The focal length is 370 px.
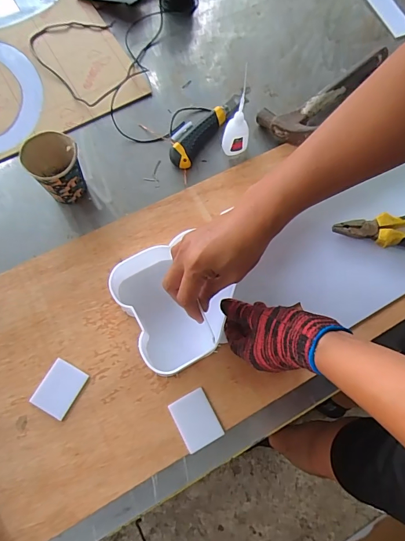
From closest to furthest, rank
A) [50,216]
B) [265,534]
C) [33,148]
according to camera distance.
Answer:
[33,148], [50,216], [265,534]

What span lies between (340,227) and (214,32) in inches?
18.76

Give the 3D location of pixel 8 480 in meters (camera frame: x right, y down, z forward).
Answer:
(-0.235, 0.255, 0.452)

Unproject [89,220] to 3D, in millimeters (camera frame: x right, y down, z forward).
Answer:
(-179, -79, 585)

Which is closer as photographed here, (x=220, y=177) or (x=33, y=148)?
(x=33, y=148)

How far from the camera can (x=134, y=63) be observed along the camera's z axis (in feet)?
2.206

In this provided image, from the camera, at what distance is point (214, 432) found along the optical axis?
47.1 centimetres

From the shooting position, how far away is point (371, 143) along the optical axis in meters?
0.338

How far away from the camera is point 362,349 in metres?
0.356

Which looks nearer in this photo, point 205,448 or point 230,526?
point 205,448

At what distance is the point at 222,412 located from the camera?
48.1 centimetres

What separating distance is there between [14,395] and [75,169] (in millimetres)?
316

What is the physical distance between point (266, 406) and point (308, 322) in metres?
0.157

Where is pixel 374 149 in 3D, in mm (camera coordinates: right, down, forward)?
(160, -113, 341)

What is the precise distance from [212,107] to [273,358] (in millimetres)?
462

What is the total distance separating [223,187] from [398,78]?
0.305m

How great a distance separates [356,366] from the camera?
339 mm

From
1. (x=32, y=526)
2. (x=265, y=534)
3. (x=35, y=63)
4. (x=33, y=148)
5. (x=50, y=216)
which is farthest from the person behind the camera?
(x=265, y=534)

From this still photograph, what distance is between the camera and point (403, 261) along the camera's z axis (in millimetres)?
552

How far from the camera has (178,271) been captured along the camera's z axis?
1.364 ft

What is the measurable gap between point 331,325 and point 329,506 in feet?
3.262

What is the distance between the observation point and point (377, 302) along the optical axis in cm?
53.7

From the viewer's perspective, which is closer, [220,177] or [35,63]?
[220,177]
